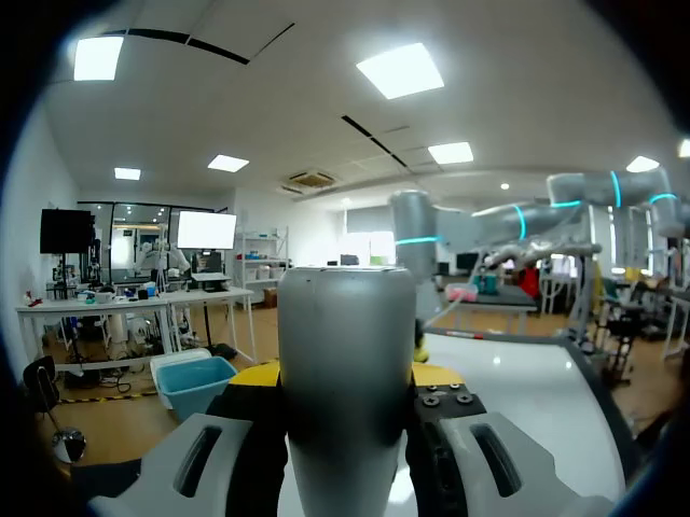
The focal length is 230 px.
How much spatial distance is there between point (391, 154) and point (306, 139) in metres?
1.312

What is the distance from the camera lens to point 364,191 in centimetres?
476.8

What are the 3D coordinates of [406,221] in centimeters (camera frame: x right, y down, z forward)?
(11.9, -9.6, 46.8)

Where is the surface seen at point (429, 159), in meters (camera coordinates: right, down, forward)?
(1.279, -1.730, 3.257)

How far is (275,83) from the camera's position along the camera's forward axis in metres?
1.514

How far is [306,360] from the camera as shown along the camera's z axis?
0.232ft

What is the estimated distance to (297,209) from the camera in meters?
5.664

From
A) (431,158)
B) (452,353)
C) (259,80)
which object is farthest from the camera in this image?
(431,158)

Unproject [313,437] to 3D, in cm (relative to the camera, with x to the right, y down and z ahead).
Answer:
(-1.4, 6.6, 6.9)

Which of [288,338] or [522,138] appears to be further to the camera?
[522,138]

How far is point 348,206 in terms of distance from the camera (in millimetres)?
5990

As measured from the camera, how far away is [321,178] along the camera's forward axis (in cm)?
419.7

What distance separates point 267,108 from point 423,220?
2.389m

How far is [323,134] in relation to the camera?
8.492 feet

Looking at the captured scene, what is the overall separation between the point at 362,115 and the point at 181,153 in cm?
271.7

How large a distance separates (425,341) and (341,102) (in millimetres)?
2326

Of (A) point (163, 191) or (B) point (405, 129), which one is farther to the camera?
(A) point (163, 191)

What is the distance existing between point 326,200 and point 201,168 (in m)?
3.136

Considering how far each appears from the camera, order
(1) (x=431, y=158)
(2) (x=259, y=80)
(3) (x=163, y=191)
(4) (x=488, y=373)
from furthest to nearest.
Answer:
(3) (x=163, y=191) > (1) (x=431, y=158) > (2) (x=259, y=80) > (4) (x=488, y=373)

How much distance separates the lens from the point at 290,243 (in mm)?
5530

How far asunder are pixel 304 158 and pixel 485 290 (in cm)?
314.0

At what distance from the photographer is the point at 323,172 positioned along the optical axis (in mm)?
3957

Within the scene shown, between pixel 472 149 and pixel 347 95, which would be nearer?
pixel 347 95
